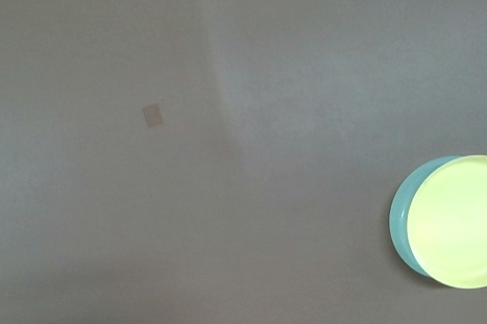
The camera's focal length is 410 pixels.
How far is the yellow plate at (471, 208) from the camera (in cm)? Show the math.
Physical size ≈ 18.7 cm
Opposite edges: (469, 156), (469, 288)
Size in pixels = 288 - 156 = 132 px
Depth = focal length · physical size / size in pixels = 410 · 18.7 / 132 = 58.1 cm
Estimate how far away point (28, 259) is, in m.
0.599
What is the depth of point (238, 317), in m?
0.607
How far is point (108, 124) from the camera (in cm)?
57.6
